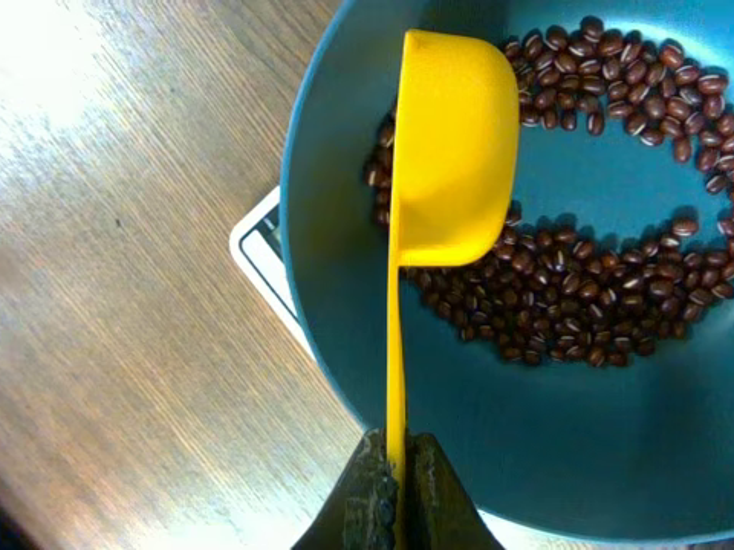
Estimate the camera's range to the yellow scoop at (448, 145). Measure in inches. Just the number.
4.8
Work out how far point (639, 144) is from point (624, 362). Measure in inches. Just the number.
3.1
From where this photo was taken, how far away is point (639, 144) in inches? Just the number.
6.3
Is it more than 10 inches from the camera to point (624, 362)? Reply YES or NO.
NO
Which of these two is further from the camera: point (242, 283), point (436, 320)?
point (242, 283)
